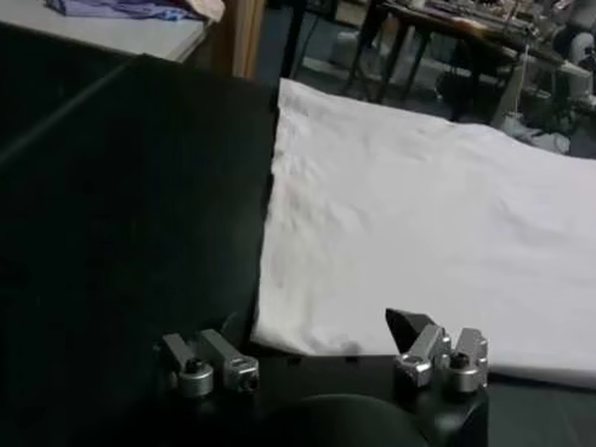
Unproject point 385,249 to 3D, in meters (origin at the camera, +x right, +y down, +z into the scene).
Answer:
(0.073, 0.022, 0.334)

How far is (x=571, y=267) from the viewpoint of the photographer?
372 mm

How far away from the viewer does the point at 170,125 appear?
1.364 ft

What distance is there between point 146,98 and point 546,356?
45.2 cm

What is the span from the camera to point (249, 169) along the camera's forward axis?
0.386 metres

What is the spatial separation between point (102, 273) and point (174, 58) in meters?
0.499

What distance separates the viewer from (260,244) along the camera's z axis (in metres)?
0.305

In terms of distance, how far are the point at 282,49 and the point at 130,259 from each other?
12.780 feet

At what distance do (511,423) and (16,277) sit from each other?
12.04 inches

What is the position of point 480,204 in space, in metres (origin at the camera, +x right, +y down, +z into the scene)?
(0.197, -0.020, 0.428)

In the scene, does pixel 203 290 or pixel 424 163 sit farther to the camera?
pixel 424 163

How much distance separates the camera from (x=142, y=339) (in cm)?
22.2

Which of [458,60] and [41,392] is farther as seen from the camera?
[458,60]

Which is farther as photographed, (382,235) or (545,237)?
(545,237)

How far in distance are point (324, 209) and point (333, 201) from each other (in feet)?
0.060

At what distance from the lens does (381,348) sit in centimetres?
25.7

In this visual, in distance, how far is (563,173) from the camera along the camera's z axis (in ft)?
1.791

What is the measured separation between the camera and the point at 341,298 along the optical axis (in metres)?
0.280

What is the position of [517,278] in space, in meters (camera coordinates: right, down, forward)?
(0.190, 0.048, 0.342)

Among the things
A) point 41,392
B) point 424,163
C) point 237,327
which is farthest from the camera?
point 424,163

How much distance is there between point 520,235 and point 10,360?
1.378 feet

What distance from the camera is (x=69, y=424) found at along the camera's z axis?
181 mm

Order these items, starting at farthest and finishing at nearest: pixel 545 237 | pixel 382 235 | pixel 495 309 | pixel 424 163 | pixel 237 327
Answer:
1. pixel 424 163
2. pixel 545 237
3. pixel 382 235
4. pixel 495 309
5. pixel 237 327
